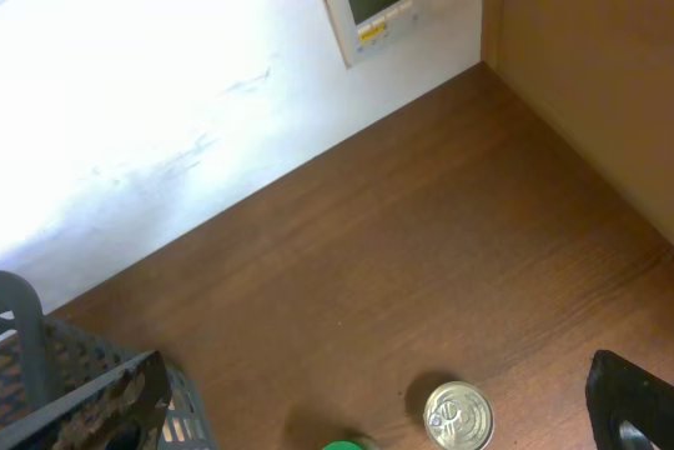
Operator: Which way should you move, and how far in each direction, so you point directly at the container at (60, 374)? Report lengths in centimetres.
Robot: 24.0 centimetres to the left and 15.5 centimetres down to line up with the container.
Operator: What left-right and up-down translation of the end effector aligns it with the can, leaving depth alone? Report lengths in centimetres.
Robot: Just 8.5 centimetres to the right and 30.4 centimetres down.
